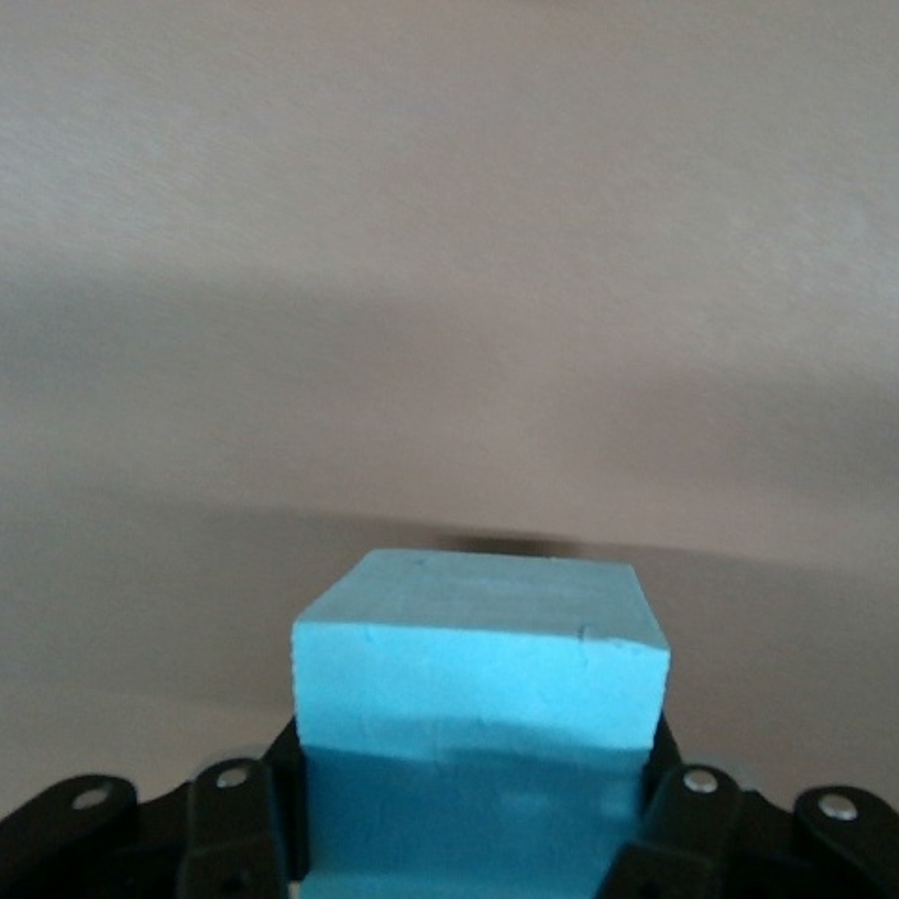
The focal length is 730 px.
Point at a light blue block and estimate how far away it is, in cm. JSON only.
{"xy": [478, 693], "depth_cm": 12.7}
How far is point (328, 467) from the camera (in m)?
0.195
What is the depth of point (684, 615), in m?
0.204
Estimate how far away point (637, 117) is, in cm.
17.7
